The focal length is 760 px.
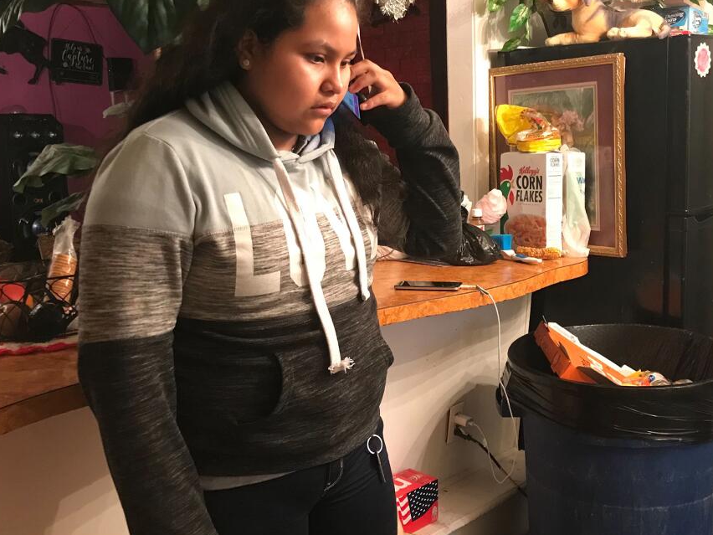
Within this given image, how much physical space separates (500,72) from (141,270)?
5.68 feet

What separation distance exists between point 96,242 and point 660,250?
1744 millimetres

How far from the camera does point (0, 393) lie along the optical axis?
1.10 m

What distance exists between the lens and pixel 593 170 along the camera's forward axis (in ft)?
7.32

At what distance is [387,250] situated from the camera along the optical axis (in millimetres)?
2161

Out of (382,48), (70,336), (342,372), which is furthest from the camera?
(382,48)

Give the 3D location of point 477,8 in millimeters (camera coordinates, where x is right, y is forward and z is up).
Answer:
(367, 2262, 784)

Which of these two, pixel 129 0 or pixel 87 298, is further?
pixel 129 0

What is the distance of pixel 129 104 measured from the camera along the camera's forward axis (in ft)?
3.66

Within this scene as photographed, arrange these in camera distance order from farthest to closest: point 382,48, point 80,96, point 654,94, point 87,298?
1. point 382,48
2. point 80,96
3. point 654,94
4. point 87,298

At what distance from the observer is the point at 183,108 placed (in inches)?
38.6

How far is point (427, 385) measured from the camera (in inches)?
86.1

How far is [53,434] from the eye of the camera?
4.55 ft

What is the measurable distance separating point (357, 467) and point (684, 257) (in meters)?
1.40

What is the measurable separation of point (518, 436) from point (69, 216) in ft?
5.14

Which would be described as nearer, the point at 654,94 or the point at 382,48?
the point at 654,94

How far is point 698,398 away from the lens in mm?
1614

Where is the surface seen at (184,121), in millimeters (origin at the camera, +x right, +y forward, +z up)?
(-213, 937, 181)

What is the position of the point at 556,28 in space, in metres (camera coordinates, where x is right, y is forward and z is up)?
(0.64, 2.38, 0.76)

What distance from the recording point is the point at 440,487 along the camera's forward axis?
7.52 ft

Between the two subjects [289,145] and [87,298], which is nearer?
[87,298]

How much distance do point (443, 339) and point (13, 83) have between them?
5.15ft

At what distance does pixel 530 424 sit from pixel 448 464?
21.4 inches
